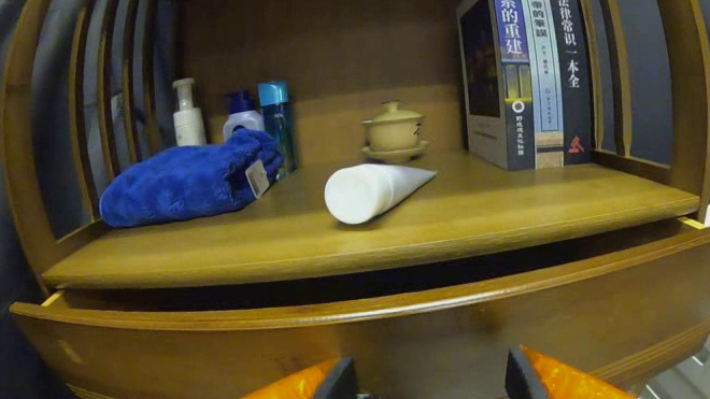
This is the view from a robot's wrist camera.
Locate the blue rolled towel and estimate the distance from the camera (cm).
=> (x=190, y=182), 30 cm
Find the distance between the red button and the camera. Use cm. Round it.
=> This photo doesn't show any red button.
